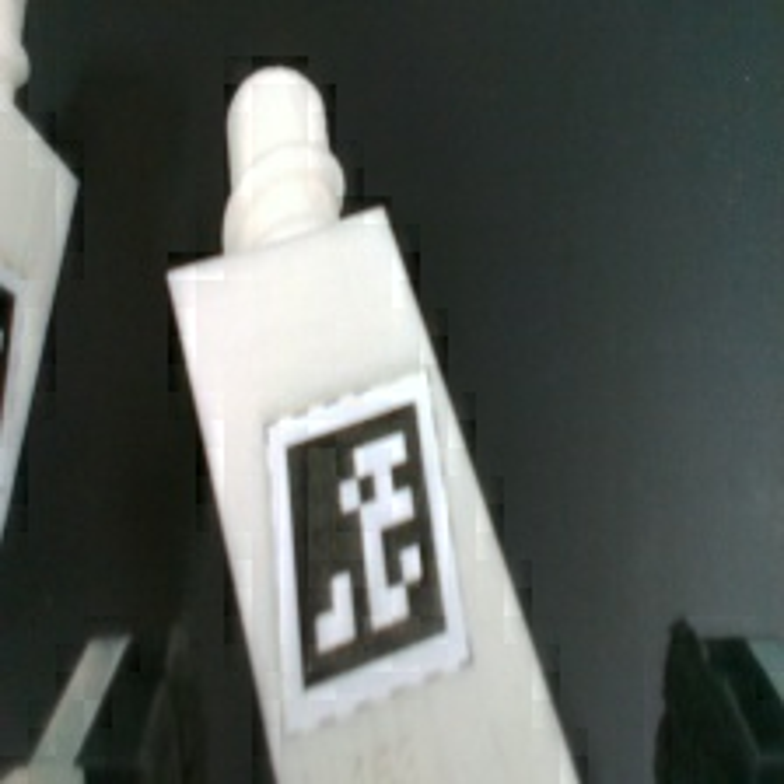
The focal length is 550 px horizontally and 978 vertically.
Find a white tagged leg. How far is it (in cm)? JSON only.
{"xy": [351, 421], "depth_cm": 8.2}
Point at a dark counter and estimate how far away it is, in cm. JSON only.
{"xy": [614, 176], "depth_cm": 13.9}
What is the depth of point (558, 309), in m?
0.129
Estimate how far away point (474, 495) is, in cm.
7.9
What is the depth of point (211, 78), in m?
0.145
